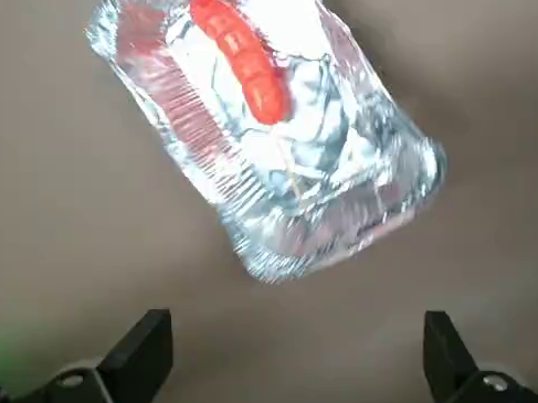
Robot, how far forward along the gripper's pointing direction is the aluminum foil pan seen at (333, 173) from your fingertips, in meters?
Around 0.171m forward.
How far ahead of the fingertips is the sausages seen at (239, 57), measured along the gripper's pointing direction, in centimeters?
Approximately 15.8cm.
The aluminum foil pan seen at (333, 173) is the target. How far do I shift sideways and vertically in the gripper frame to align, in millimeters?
Move the gripper 13mm to the right and 33mm up.
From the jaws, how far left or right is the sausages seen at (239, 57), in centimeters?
Best guess: 5.3cm to the left.
